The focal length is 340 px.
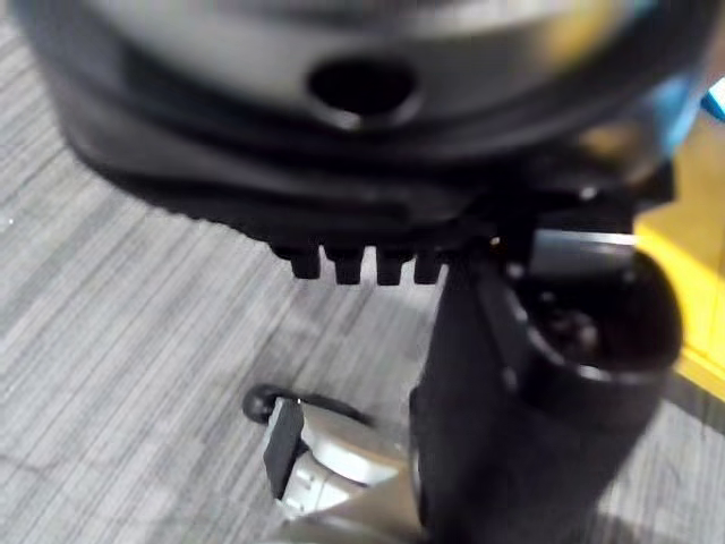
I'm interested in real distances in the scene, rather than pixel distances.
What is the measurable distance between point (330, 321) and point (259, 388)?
6.04 inches

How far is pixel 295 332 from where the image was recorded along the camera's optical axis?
574 mm

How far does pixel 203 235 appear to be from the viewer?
581mm

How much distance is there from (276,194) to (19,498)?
2.294ft

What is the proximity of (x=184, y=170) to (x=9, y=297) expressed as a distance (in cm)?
70.9

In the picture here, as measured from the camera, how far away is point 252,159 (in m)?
0.05

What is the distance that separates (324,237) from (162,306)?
58.6 cm

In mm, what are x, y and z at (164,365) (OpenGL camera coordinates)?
(-333, -117, -530)

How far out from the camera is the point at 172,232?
57.3 centimetres

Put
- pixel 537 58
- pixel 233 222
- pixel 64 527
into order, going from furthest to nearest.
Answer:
pixel 64 527 > pixel 233 222 > pixel 537 58

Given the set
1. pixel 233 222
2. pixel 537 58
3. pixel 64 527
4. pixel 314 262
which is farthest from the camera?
pixel 64 527

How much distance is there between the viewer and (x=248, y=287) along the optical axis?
57.8 centimetres

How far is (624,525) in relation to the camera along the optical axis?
582 millimetres

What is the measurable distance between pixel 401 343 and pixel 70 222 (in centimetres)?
58.0

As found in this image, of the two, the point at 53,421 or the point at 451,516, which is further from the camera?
the point at 53,421

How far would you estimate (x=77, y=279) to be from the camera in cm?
53.3

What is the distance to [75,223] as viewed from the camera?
546mm

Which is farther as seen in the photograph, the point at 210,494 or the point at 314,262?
the point at 210,494

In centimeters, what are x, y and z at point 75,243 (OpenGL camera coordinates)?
(-48.7, 7.7, -54.2)

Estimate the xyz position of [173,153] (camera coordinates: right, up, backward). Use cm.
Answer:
(-2.8, 1.9, -4.7)

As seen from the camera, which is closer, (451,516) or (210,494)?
(451,516)

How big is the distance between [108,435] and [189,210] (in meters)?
0.62

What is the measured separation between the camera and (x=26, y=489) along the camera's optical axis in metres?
0.46
